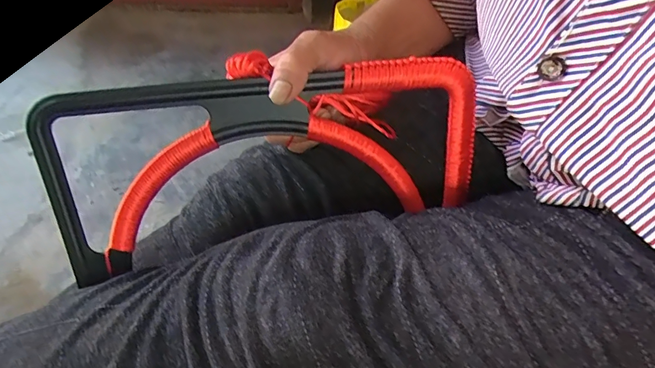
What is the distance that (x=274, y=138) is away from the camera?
0.34 metres

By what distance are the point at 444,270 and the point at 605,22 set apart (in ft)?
0.52

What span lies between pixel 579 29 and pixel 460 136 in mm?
129

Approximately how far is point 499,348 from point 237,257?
16.6 centimetres

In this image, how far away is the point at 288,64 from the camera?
0.980 feet

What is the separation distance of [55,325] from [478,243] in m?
0.30

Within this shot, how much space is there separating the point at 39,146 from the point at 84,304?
12.0 cm

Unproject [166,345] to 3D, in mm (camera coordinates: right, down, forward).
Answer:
(-102, 102, 275)

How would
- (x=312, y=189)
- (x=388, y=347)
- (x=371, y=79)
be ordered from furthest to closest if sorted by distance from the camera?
(x=312, y=189) > (x=371, y=79) > (x=388, y=347)

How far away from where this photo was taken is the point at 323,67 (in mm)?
319

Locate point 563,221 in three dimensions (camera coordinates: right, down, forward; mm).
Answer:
(154, 24, 284)

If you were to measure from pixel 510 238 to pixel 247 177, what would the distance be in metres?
0.20

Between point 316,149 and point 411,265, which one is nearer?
point 411,265

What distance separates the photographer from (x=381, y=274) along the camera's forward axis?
260 millimetres

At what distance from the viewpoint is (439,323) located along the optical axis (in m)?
0.25

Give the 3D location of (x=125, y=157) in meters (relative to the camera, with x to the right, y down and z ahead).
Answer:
(-0.385, -0.051, 0.829)

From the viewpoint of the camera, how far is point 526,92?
0.862 ft

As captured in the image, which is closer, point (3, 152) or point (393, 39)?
point (393, 39)

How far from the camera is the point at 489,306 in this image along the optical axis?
24.8 centimetres

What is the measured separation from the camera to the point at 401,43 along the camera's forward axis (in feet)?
1.24

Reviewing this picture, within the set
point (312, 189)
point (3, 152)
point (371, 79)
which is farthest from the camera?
point (3, 152)

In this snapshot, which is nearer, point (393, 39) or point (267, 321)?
point (267, 321)

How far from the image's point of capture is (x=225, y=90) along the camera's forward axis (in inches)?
12.34
